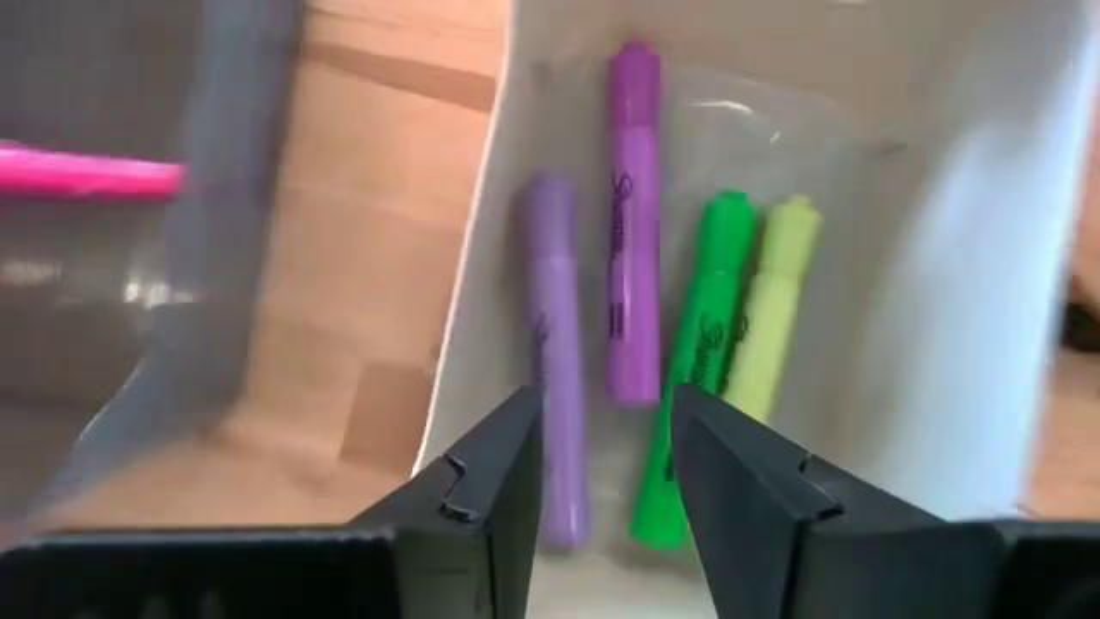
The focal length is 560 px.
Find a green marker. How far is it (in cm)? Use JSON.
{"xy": [705, 337], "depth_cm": 18.5}
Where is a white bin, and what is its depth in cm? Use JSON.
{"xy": [959, 76], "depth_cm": 15.9}
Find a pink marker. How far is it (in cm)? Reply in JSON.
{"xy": [40, 172], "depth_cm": 18.2}
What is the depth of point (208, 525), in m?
0.194
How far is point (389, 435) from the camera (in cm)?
19.8
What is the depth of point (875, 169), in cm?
19.4
